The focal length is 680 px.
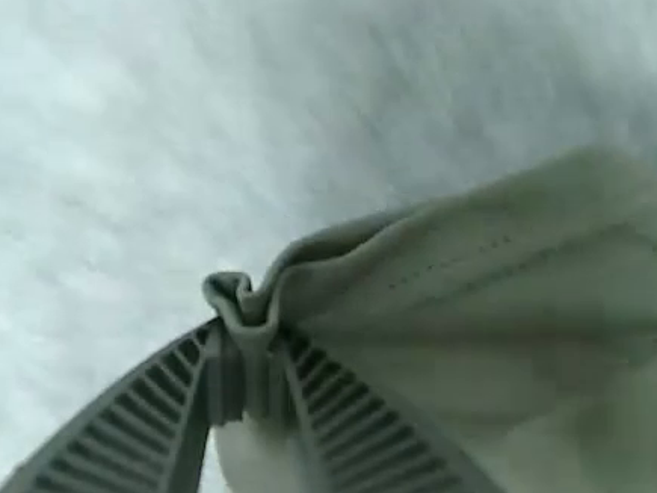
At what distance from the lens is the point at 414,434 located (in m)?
0.10

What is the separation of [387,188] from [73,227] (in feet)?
0.41

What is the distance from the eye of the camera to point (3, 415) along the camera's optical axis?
27.0cm

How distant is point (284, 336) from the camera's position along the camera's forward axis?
0.13m

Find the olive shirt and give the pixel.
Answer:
[517,294]

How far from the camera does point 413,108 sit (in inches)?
9.68

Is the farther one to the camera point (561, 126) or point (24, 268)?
point (24, 268)

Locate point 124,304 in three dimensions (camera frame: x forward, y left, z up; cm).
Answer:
(26.2, 7.9, -2.3)

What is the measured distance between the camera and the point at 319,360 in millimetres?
120

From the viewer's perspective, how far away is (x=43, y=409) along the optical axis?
0.877 feet

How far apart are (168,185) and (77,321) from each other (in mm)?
65

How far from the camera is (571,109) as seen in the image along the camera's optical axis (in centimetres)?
23.9

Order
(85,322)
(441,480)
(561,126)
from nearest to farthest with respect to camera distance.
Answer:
(441,480), (561,126), (85,322)

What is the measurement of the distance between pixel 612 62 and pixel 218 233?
0.495 feet

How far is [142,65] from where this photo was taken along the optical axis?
0.26 meters

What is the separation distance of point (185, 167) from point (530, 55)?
0.432ft

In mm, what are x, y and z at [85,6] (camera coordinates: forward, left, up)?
(262, 96, 95)

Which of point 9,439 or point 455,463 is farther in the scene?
point 9,439
